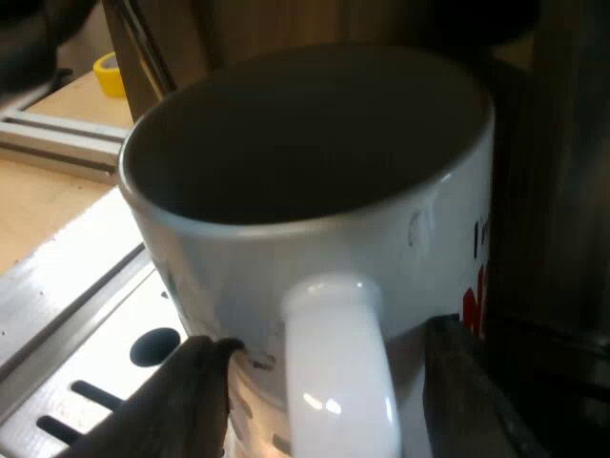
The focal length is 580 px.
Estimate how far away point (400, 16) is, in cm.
15.2
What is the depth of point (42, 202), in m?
0.427
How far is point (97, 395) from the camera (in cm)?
20.5
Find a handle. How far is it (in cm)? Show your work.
Position in the image: (334, 324)
Edges: (286, 373), (388, 364)
Size in pixels = √((388 − 286)² + (373 − 364)²) = 102 px
Real size ≈ 1.5 cm
Distance = focal length × real size ÷ size in pixels = 580 × 1.5 ÷ 102 = 8.5 cm
